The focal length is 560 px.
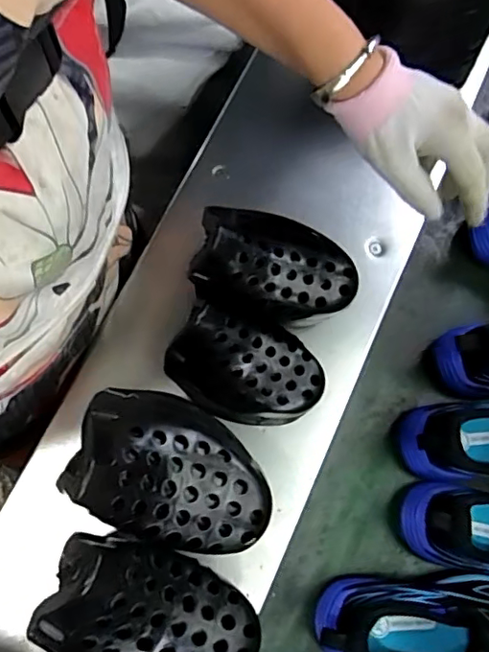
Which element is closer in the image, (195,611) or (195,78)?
(195,611)

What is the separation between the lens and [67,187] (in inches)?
11.92

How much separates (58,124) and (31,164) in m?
0.031

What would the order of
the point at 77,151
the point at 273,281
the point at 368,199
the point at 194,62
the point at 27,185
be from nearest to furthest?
1. the point at 27,185
2. the point at 77,151
3. the point at 273,281
4. the point at 368,199
5. the point at 194,62

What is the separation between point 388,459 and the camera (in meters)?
0.540

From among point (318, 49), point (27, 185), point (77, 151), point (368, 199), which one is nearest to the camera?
point (27, 185)

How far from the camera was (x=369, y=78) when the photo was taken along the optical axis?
0.381 m

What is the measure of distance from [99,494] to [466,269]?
453mm

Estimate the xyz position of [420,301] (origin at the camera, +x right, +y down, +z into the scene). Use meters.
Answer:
(0.183, -0.025, 0.592)

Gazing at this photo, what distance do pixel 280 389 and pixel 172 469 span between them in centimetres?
13.5

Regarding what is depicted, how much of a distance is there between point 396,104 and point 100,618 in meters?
0.366

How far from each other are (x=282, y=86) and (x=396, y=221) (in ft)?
0.818

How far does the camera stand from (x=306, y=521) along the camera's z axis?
0.504 meters

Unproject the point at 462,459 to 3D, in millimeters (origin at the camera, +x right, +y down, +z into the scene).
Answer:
(178, 110, 463)

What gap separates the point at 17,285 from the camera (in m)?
0.301

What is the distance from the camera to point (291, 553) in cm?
49.5

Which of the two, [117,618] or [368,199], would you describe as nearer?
[117,618]

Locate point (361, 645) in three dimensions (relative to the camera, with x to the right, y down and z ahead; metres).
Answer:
(0.085, 0.233, 0.404)

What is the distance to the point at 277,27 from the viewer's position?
1.250 ft

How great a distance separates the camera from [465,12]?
0.525m

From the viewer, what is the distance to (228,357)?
452 millimetres

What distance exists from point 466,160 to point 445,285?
220 mm

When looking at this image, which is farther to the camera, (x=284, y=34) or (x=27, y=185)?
(x=284, y=34)
